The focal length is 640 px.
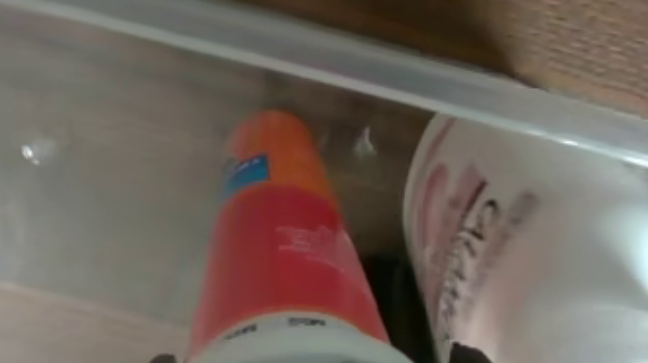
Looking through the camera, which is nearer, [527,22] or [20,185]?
[527,22]

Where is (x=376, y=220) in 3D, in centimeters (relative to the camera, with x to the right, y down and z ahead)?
(1.7, 1.3, 21.0)

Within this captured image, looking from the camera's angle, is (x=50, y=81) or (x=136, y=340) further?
(x=136, y=340)

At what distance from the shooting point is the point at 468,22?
7.36 inches

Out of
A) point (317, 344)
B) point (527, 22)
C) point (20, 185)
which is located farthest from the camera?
point (20, 185)

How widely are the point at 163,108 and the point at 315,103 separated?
1.88 inches

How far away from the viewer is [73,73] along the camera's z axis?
195 millimetres

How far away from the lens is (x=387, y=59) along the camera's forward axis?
19.1cm

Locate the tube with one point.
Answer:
(552, 295)

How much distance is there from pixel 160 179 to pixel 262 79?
48 millimetres

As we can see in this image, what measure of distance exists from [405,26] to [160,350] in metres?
0.14

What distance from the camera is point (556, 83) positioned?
192 mm

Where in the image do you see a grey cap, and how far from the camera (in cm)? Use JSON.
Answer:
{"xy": [293, 336], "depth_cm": 7.2}

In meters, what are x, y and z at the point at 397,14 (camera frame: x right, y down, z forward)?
(0.021, -0.049, 0.187)

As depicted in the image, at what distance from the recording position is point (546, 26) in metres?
0.19

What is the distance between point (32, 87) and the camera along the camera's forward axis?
0.646 ft

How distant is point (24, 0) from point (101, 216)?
2.88 inches

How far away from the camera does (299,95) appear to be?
196mm

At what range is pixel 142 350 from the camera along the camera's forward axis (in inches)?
9.05
